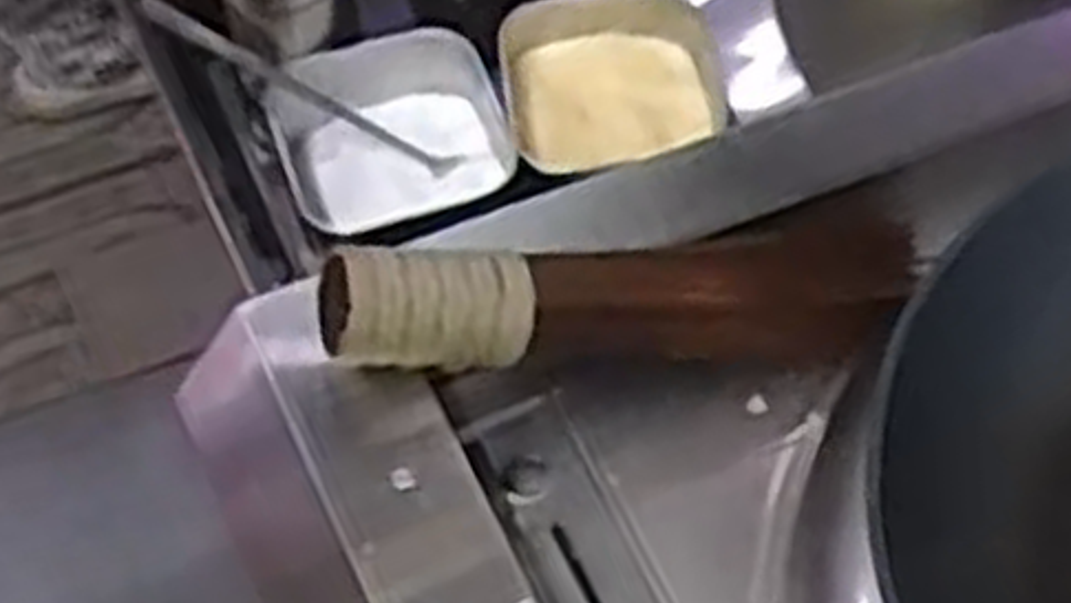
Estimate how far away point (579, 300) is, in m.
0.74
